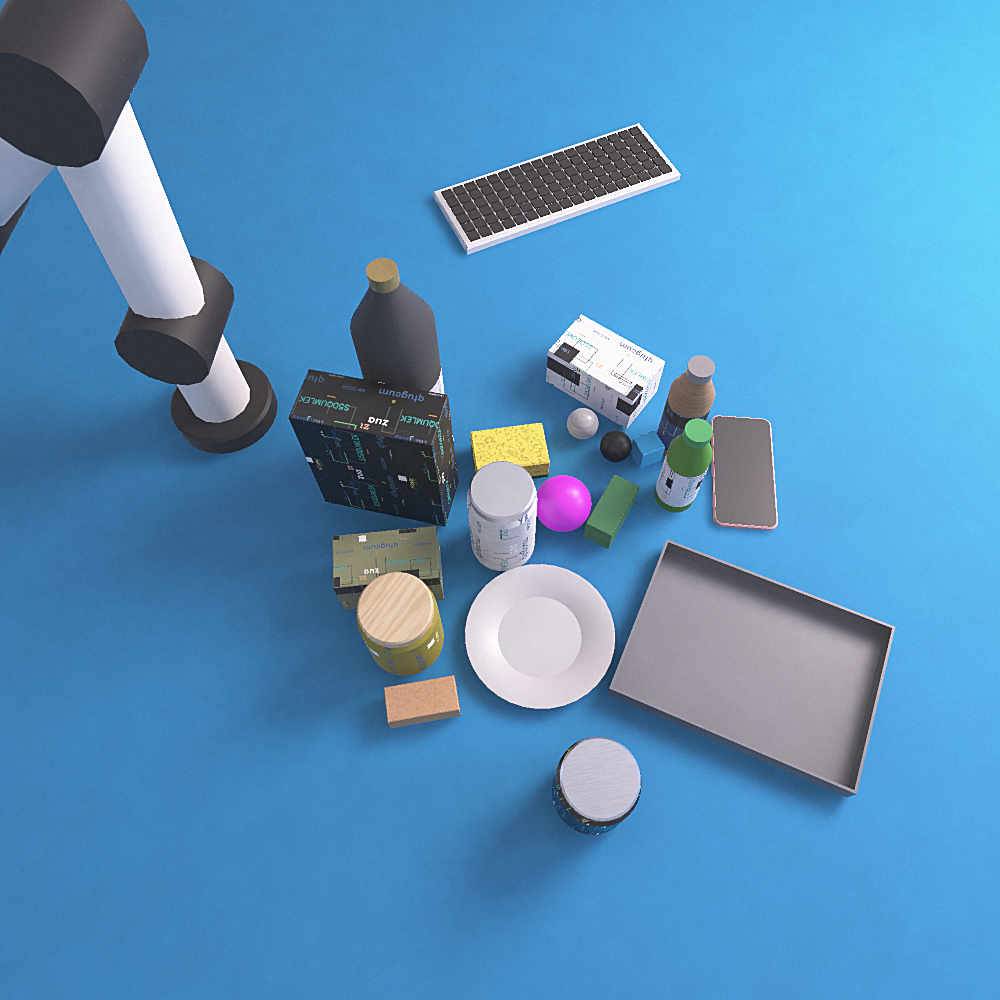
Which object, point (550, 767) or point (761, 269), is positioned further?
point (761, 269)

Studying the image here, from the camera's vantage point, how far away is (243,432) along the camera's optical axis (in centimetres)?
101.4

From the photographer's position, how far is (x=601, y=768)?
0.753 meters

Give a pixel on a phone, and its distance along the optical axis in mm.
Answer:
(743,473), 1006 mm

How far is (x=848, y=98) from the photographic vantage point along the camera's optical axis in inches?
52.68

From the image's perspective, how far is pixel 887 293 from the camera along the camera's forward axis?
3.760 feet

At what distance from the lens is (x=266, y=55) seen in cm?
140.9

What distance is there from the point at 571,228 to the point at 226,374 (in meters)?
0.561

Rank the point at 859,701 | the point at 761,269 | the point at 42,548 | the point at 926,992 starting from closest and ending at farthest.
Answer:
the point at 926,992 → the point at 859,701 → the point at 42,548 → the point at 761,269

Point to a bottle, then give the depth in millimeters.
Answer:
[687,399], 919 millimeters

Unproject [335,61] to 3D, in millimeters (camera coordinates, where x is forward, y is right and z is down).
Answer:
(1399, -284, -757)

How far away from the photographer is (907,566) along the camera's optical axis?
955mm

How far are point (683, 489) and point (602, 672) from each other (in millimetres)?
230

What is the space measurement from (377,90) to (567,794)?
1.172 m

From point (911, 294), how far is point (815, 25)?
616 millimetres

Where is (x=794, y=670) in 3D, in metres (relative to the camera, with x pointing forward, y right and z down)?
(0.897, 0.326, 0.189)

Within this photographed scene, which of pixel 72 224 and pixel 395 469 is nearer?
pixel 395 469

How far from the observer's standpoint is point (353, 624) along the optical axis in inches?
36.64

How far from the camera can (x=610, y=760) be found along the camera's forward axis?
29.77 inches
